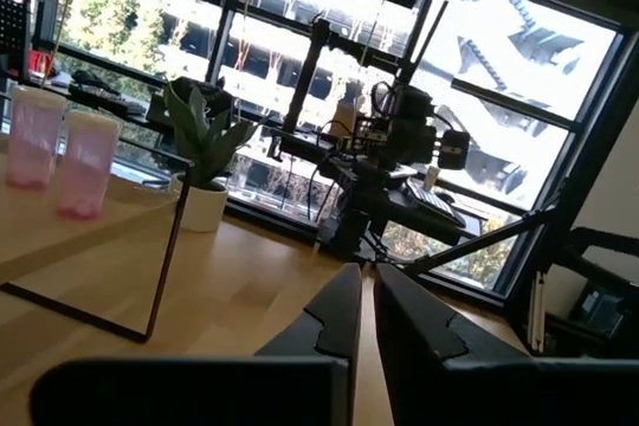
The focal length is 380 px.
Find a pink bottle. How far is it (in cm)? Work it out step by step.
Position in the image: (91, 129)
Endpoints: (82, 217), (94, 114)
Apparent size = √((94 - 82)² + (217 - 114)²) = 104 px
True size ≈ 6.4 cm
Distance from the camera = focal length × true size / apparent size = 380 × 6.4 / 104 = 23.4 cm
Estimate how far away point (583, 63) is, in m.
2.560
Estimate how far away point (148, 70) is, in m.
3.064
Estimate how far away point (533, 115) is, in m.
2.616
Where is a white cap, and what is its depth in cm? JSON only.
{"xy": [31, 95], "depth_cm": 23.1}
